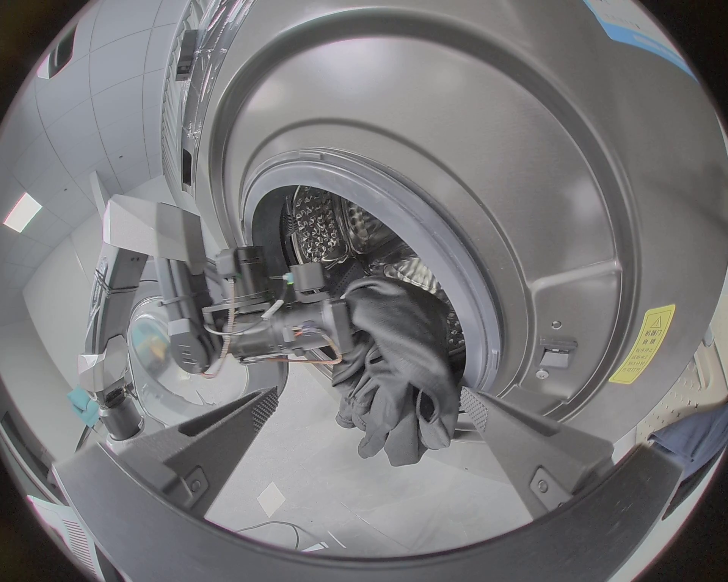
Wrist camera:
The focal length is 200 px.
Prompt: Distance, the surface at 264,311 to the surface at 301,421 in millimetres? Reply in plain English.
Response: The Euclidean distance from the surface at 264,311 to the surface at 301,421 measures 643 mm.

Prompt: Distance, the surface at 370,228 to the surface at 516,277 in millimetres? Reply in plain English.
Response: The Euclidean distance from the surface at 370,228 to the surface at 516,277 measures 454 mm.

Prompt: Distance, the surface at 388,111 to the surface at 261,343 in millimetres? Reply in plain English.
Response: The Euclidean distance from the surface at 388,111 to the surface at 261,343 measures 212 mm.

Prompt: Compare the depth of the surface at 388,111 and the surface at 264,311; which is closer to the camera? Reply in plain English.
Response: Of the surface at 264,311 and the surface at 388,111, the one nearer the lens is the surface at 388,111.

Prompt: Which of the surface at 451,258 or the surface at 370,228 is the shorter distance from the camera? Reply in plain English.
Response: Between the surface at 451,258 and the surface at 370,228, the one closer to the camera is the surface at 451,258.

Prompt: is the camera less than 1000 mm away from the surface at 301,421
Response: Yes.

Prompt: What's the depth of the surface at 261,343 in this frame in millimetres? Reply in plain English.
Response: From where the picture was taken, the surface at 261,343 is about 185 mm away.

